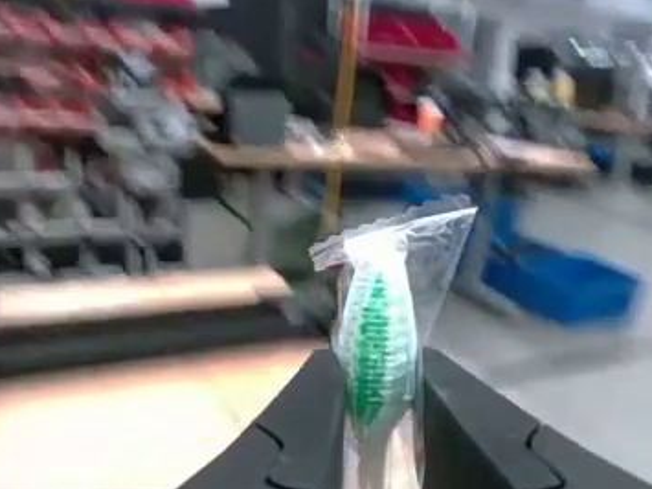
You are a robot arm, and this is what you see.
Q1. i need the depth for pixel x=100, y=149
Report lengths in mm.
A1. 1899

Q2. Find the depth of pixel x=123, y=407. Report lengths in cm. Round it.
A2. 41

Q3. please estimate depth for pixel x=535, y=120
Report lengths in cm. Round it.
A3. 493

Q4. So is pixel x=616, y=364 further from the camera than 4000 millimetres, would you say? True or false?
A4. false

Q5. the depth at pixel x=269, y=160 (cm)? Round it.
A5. 202

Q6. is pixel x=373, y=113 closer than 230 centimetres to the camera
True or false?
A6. false

